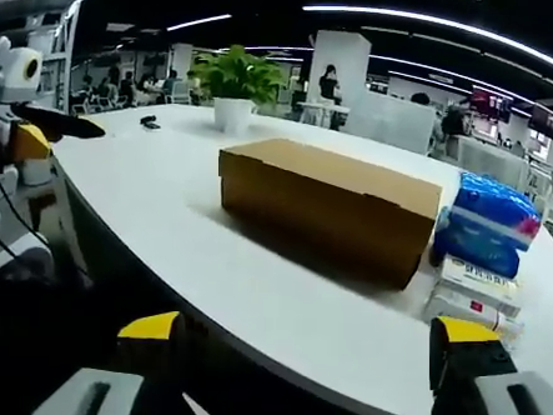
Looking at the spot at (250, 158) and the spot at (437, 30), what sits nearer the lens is the spot at (250, 158).
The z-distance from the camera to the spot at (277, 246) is 0.332 m.
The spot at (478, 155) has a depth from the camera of 0.998 m.
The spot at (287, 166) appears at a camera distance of 0.329 m.
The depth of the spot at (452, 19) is 2.322 m.
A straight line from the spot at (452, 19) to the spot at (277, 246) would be 4.104 m long.
